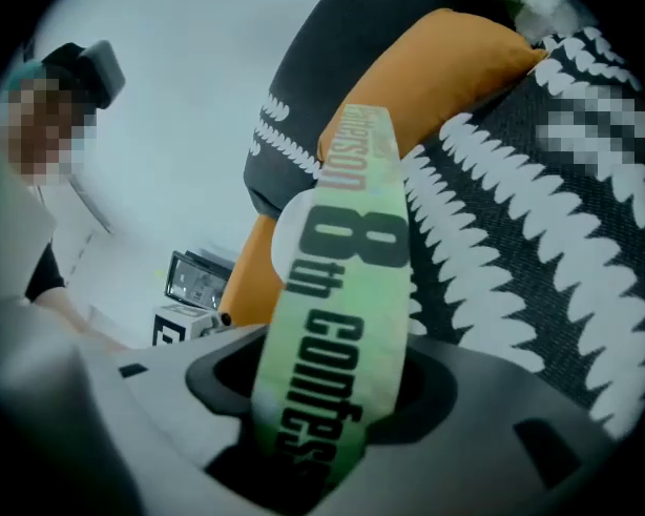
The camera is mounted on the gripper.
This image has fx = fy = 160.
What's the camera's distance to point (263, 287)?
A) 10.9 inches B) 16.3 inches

B

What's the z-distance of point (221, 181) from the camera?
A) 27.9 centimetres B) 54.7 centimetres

B

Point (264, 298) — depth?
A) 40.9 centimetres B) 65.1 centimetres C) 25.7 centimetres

A

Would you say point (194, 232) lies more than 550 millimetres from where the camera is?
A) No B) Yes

B

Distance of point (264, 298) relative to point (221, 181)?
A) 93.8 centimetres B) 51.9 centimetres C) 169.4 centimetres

B

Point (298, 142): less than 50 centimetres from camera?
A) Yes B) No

A

